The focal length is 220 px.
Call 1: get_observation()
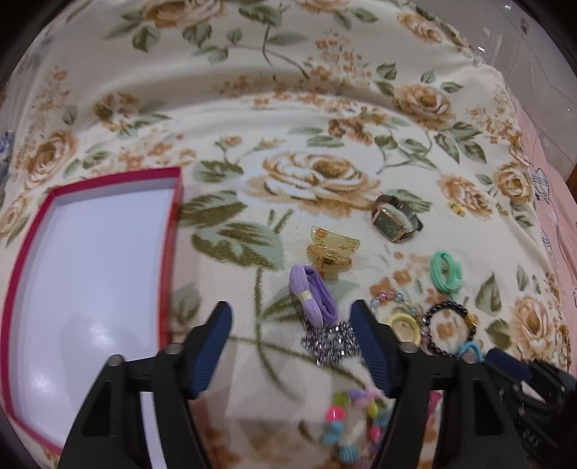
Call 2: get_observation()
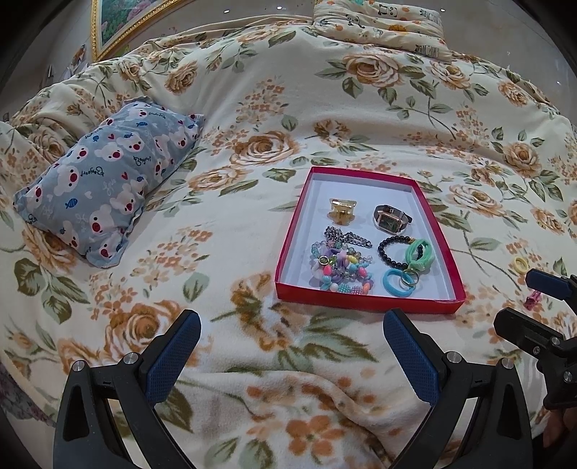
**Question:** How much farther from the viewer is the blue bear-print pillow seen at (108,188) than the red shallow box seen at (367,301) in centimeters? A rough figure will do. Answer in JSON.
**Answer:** {"answer_cm": 13}

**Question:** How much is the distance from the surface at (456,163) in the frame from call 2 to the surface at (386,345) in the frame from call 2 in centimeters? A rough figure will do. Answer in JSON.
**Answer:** {"answer_cm": 55}

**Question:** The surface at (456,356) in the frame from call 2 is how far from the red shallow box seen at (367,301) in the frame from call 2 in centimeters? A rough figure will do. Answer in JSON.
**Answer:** {"answer_cm": 15}

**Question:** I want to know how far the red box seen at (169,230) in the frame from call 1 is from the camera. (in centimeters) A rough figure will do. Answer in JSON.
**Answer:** {"answer_cm": 17}

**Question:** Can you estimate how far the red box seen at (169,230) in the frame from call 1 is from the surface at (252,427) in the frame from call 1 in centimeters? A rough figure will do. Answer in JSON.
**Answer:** {"answer_cm": 16}

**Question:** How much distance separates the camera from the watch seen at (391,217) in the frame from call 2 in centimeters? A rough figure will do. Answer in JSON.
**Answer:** {"answer_cm": 30}

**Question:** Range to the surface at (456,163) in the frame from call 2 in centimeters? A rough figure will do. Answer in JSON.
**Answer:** {"answer_cm": 45}

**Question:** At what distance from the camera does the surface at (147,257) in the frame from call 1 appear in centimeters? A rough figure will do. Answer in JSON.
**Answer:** {"answer_cm": 17}

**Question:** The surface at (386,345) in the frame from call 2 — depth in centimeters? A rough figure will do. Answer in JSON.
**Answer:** {"answer_cm": 19}

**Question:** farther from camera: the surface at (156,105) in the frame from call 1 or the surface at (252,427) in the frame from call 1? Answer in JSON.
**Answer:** {"answer": "surface at (156,105) in the frame from call 1"}

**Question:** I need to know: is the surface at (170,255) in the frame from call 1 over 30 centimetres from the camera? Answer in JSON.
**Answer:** {"answer": false}

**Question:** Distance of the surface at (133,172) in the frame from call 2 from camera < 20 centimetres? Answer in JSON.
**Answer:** {"answer": false}

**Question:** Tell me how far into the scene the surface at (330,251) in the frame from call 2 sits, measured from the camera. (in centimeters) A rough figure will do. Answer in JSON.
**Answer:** {"answer_cm": 26}

